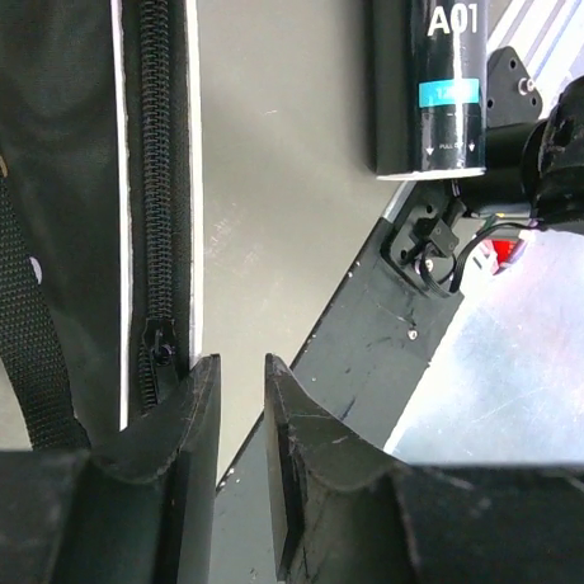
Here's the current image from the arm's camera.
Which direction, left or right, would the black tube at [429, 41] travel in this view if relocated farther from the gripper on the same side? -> right
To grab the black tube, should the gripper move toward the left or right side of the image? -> right
